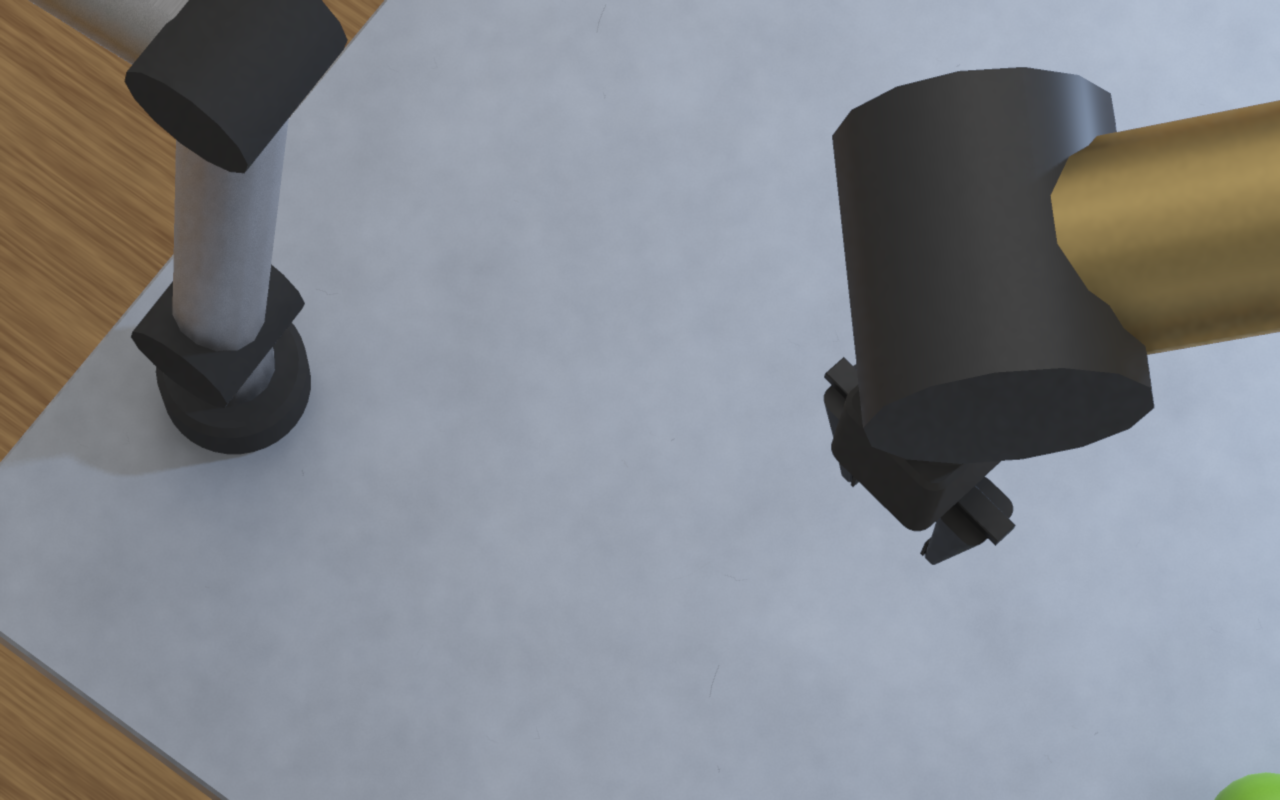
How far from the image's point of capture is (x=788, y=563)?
5.703 ft

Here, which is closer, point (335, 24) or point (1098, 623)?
point (335, 24)

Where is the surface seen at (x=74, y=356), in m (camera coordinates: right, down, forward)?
(-0.410, -0.032, 2.455)

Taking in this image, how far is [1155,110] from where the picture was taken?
1824 millimetres

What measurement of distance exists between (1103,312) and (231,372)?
1.952 feet

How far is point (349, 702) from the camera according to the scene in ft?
5.612

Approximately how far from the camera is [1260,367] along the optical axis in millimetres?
1777

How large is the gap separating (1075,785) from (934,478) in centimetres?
41.8

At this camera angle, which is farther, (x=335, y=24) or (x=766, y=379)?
(x=766, y=379)

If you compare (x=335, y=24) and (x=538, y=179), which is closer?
(x=335, y=24)

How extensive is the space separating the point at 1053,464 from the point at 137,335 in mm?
476

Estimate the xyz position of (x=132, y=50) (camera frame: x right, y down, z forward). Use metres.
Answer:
(-0.196, -0.135, 1.307)

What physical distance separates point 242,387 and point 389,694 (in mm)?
172

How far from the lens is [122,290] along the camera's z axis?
2.472 meters

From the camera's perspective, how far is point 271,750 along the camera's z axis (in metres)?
1.702

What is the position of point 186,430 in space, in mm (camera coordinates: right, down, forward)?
(-232, 16, 1734)

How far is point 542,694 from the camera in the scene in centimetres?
171.4

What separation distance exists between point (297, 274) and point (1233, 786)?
55.0 centimetres

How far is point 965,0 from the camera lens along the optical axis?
1843 millimetres

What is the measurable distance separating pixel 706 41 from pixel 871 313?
66.2cm

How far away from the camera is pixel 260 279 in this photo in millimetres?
1545
